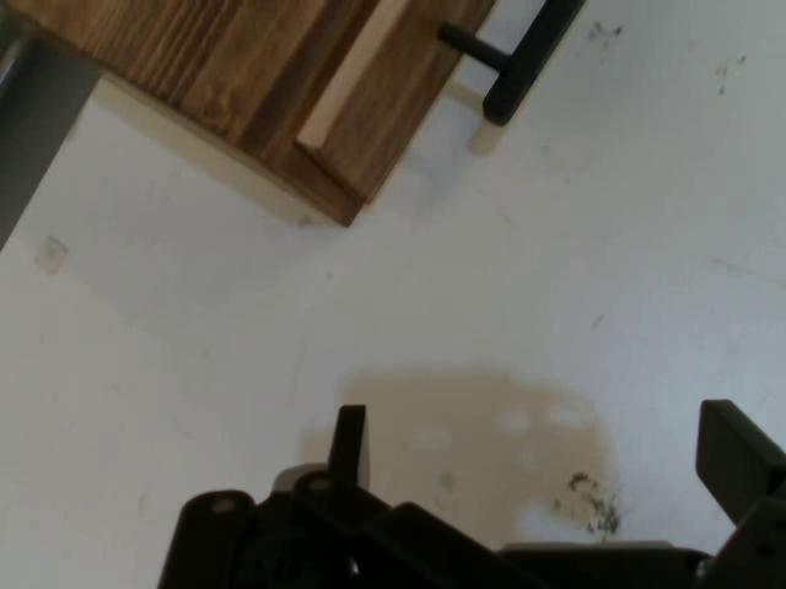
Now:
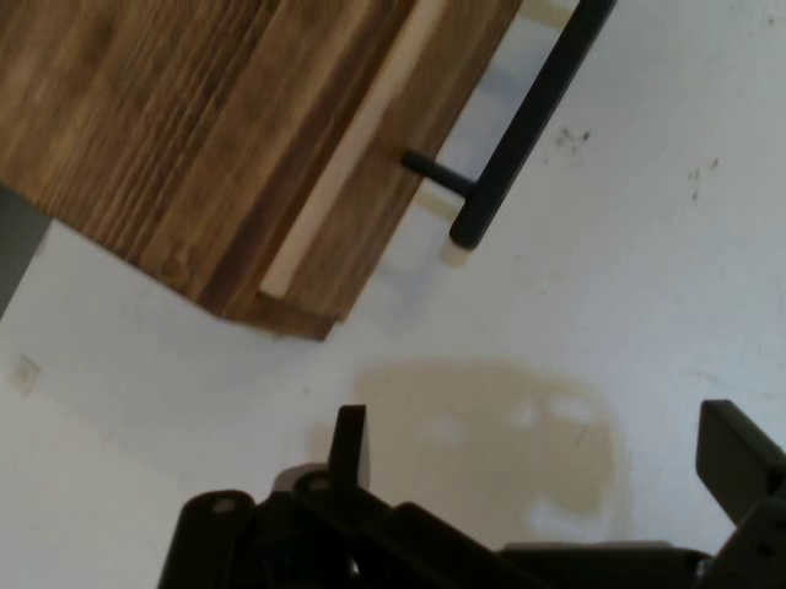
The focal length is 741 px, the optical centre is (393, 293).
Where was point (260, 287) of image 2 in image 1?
[298, 138]
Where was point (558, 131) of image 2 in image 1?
[590, 25]
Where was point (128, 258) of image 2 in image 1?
[170, 101]
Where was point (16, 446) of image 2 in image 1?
[41, 323]
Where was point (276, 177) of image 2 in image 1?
[320, 24]
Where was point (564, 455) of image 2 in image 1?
[581, 339]
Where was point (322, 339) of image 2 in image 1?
[348, 224]
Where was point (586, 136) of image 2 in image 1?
[618, 31]
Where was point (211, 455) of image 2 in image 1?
[234, 335]
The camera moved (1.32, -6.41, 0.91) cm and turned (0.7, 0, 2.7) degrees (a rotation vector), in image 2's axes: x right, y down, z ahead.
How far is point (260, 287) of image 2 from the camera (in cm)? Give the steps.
Same point in image 1: (298, 138)
Lens distortion: small
With the camera's turn undone = (298, 138) rotated by (-0.7, 0, -2.7) degrees = (291, 152)
Parallax in y = 152 − 287 = -135 px
Pixels from centre = 152 − 293 = -141 px
Depth = (focal length × move down − pixels from centre × move ahead) / parallax = (741 × (-6.41) − (-141) × 0.91) / (-135) = (-4749.81 − (-128.31)) / (-135) = -4621.5 / (-135) = 34.2 cm
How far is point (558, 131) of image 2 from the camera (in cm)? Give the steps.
Same point in image 1: (590, 25)
Lens distortion: small
With the camera's turn undone = (590, 25) rotated by (-0.7, 0, -2.7) degrees = (577, 26)
Parallax in y = 26 − 131 = -105 px
Pixels from centre = 26 − 293 = -267 px
Depth = (focal length × move down − pixels from centre × move ahead) / parallax = (741 × (-6.41) − (-267) × 0.91) / (-105) = (-4749.81 − (-242.97)) / (-105) = -4506.84 / (-105) = 42.9 cm
